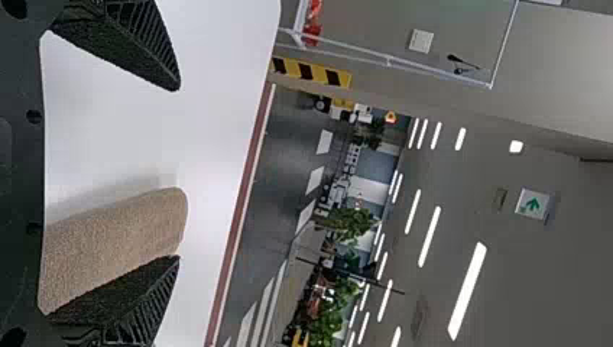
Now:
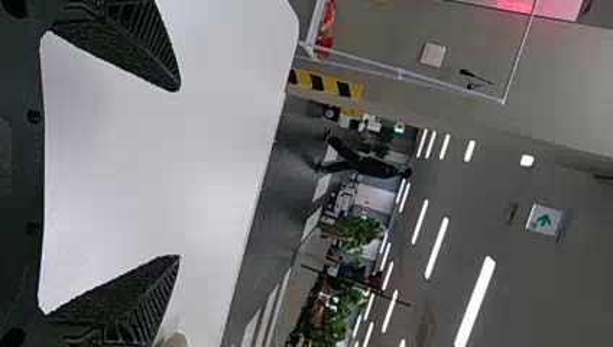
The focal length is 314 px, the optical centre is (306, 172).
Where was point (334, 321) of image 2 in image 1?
[331, 312]
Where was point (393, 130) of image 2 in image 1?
[385, 121]
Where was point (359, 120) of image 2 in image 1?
[350, 111]
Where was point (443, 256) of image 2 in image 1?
[436, 244]
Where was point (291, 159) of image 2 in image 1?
[282, 153]
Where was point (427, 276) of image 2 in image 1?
[420, 265]
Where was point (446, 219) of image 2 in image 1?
[438, 208]
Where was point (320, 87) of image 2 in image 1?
[308, 76]
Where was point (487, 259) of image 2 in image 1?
[479, 246]
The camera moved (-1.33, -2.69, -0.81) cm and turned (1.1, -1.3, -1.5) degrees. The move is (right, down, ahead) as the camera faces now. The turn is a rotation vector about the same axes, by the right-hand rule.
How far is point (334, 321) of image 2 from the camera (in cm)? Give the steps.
Same point in image 1: (331, 312)
Lens distortion: small
Corrected for the turn = (331, 312) rotated by (-1.1, 1.3, 1.5) degrees = (335, 320)
Parallax in x = 335 - 334 = 1 px, too small to triangulate
Estimated depth ≈ 1001.8 cm
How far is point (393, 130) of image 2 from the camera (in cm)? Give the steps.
Same point in image 1: (385, 121)
Lens distortion: small
Corrected for the turn = (385, 121) rotated by (-1.1, 1.3, 1.5) degrees = (394, 129)
Parallax in x = 394 - 393 = 1 px, too small to triangulate
Estimated depth ≈ 1340.4 cm
